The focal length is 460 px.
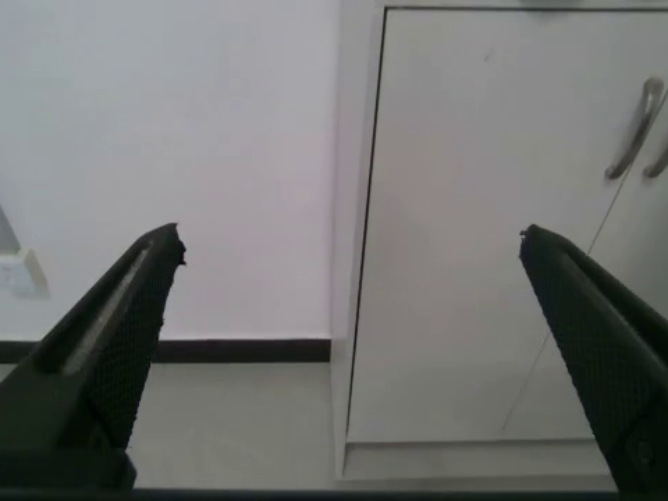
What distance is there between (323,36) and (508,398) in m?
0.449

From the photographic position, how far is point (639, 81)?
0.977 feet

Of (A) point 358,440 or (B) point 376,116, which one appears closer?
(B) point 376,116

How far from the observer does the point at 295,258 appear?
24.80 inches

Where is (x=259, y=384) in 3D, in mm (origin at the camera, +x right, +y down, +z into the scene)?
(-121, 215, 719)

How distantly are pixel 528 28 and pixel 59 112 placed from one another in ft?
1.552

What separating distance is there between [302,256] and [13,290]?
0.422 metres

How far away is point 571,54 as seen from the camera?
28.3cm

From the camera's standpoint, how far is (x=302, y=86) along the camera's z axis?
49.3 cm

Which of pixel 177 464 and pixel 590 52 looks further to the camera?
pixel 177 464

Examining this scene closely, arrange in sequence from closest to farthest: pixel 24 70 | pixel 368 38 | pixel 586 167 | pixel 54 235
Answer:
pixel 368 38, pixel 586 167, pixel 24 70, pixel 54 235

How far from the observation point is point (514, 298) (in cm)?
41.6

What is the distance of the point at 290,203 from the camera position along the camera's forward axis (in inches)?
22.68

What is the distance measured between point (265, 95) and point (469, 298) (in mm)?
303

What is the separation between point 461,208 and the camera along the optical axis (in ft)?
1.135

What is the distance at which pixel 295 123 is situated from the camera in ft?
1.693

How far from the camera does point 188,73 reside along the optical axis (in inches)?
18.81

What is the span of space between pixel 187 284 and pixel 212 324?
0.087 meters

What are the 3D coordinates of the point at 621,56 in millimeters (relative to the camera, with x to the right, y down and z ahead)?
(178, -121, 286)

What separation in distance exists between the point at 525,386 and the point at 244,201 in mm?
396

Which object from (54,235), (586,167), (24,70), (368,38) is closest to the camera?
(368,38)

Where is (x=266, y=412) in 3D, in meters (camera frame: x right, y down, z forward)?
(-0.105, 0.249, 0.688)

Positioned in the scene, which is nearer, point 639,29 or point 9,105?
point 639,29
